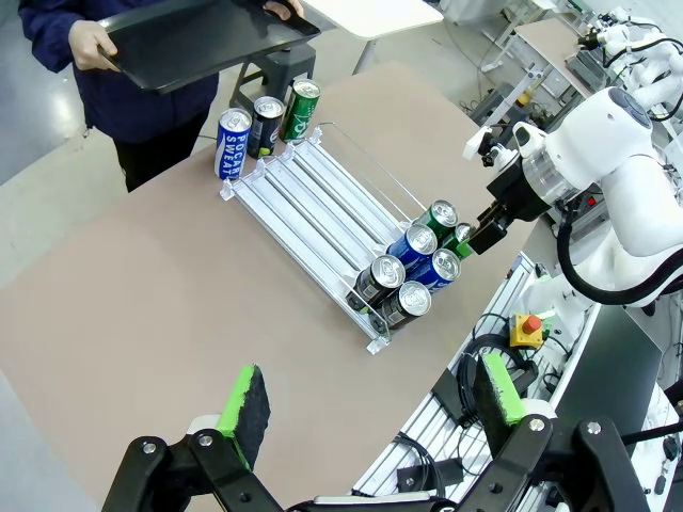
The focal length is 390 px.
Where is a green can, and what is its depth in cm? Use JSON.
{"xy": [440, 218], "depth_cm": 59.3}
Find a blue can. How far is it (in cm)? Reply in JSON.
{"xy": [440, 271], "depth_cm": 55.3}
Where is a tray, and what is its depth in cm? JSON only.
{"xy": [174, 43], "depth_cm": 51.6}
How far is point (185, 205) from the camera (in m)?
0.62
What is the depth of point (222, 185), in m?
0.66
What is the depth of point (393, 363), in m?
0.62
